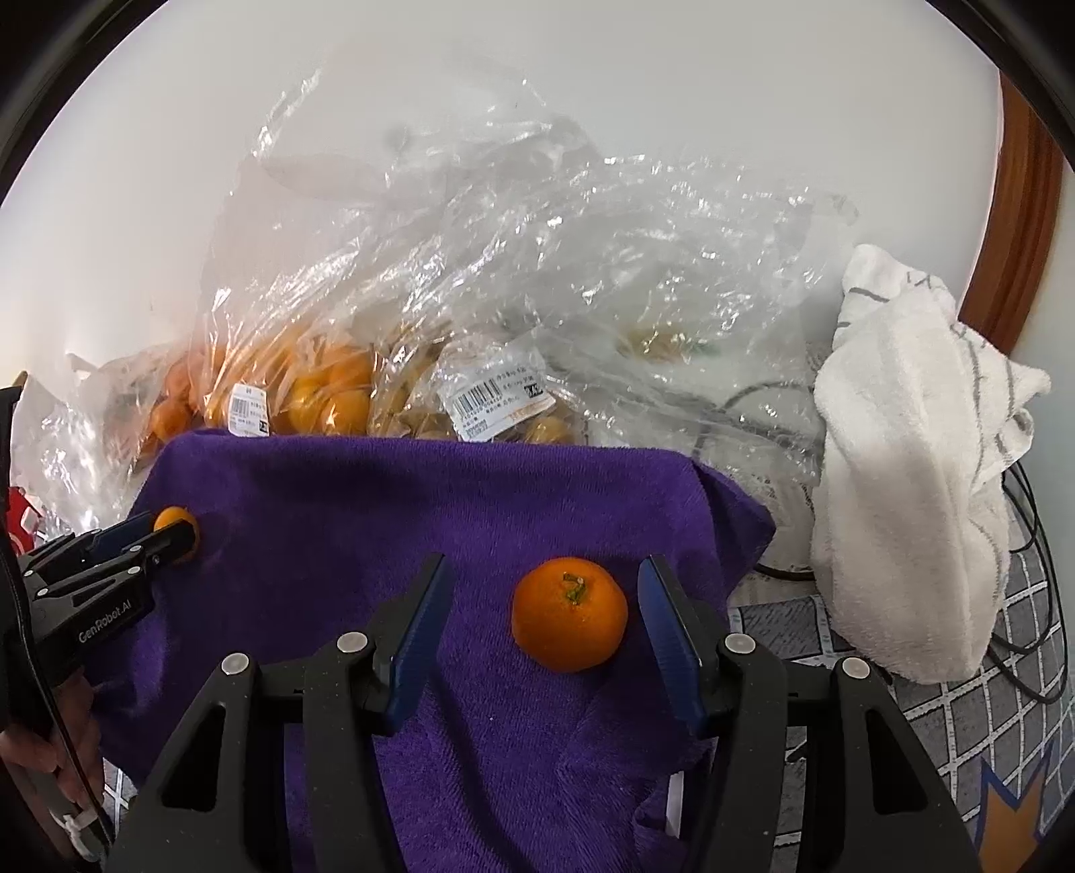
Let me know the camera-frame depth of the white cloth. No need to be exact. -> 13 cm
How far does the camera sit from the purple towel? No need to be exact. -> 12 cm
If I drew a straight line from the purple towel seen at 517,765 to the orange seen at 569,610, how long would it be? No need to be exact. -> 7 cm
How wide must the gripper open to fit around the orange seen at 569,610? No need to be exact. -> 4 cm
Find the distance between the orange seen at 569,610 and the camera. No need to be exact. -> 13 cm
